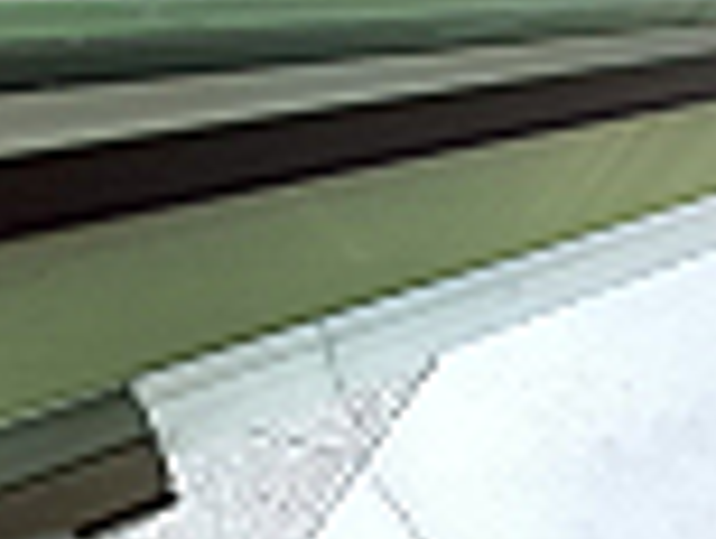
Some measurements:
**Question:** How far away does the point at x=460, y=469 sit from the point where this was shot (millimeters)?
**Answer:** 1289

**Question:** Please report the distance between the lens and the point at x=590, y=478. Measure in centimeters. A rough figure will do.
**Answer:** 116

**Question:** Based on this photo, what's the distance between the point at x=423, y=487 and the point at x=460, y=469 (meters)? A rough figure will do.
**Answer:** 0.08

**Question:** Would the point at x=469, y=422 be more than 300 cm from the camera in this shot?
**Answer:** no

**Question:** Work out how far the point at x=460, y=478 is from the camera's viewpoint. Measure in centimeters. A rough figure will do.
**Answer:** 129

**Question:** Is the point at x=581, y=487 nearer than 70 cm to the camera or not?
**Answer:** no

